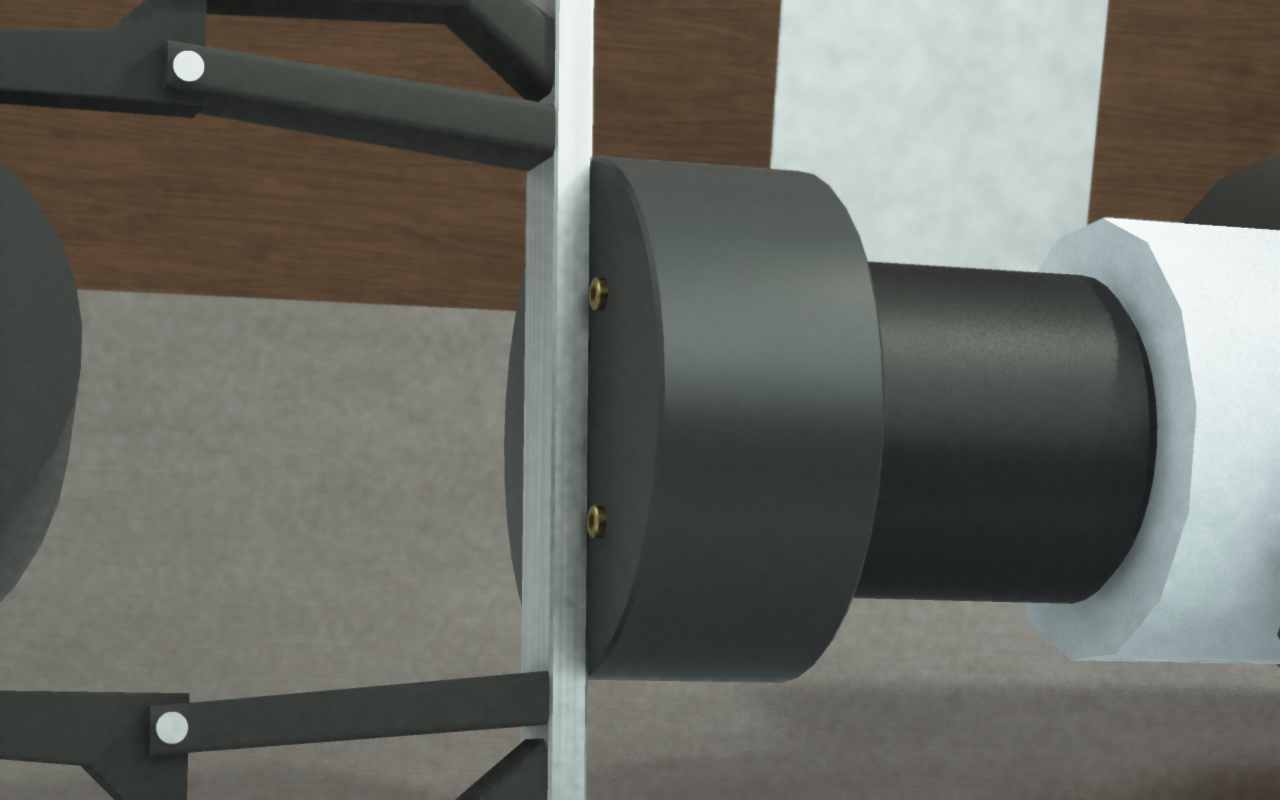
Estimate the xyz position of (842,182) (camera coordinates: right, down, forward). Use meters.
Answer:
(0.243, -0.261, 3.593)

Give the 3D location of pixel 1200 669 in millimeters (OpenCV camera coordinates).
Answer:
(110, 53, 589)

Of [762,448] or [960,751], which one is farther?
[960,751]

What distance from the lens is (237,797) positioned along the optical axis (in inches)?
19.84

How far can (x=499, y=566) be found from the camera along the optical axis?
627 millimetres

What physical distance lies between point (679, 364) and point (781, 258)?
0.03 meters

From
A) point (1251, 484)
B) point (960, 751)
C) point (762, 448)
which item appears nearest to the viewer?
point (762, 448)

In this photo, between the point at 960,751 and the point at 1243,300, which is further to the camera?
the point at 960,751

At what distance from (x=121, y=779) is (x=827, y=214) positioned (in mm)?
131

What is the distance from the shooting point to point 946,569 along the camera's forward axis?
45.9cm

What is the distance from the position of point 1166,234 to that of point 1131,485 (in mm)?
44

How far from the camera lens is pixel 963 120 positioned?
357.4 cm

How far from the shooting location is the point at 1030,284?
46.9cm

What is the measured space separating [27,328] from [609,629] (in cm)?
10.2

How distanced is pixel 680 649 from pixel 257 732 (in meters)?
0.06

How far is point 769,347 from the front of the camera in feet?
1.40

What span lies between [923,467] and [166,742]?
0.388ft

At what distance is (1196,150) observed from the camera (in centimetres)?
401.9

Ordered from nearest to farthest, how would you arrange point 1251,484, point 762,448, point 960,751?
point 762,448
point 1251,484
point 960,751

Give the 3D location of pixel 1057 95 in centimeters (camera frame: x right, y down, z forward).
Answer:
(49.7, -36.2, 356.7)

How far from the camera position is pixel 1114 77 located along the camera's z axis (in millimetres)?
4012

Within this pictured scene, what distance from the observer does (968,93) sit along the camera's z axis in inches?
140.38

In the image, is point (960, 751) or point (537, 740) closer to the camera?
point (537, 740)
